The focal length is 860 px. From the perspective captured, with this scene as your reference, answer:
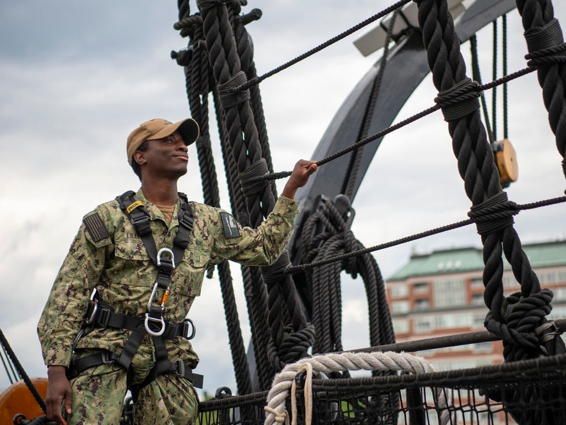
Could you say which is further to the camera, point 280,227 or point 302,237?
point 302,237

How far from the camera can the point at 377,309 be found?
458 cm

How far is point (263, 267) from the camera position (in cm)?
343

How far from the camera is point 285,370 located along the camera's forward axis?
2455 millimetres

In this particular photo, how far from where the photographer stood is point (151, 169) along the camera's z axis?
296 centimetres

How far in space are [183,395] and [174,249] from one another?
0.48 metres

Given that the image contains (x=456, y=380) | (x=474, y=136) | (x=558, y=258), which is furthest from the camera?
(x=558, y=258)

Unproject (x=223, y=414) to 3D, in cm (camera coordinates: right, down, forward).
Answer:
(-22, 74, 315)

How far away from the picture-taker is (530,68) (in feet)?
8.37

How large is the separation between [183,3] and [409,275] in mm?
74636

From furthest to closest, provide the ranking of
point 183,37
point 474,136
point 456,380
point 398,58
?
point 398,58 > point 183,37 > point 474,136 > point 456,380

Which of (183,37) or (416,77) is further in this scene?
(416,77)

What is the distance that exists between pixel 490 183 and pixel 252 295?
62.4 inches

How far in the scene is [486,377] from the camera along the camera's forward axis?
2.05 metres

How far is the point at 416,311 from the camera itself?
75.3m

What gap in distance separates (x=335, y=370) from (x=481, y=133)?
0.86m

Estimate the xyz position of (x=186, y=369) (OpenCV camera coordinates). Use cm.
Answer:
(-32, 52, 282)

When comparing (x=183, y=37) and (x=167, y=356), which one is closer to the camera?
(x=167, y=356)

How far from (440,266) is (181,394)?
76.2 metres

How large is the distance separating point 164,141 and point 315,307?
1686mm

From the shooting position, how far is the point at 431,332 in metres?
74.7

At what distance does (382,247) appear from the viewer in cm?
311

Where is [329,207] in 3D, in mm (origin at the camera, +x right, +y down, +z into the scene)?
(256, -28, 4721)
